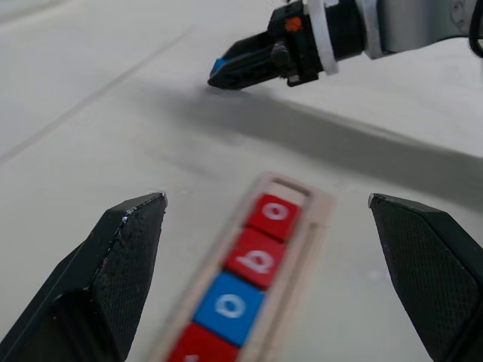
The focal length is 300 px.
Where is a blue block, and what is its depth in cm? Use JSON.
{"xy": [227, 312], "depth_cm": 16.0}
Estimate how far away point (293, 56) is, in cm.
24.1
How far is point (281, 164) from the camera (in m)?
0.243
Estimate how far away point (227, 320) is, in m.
0.158
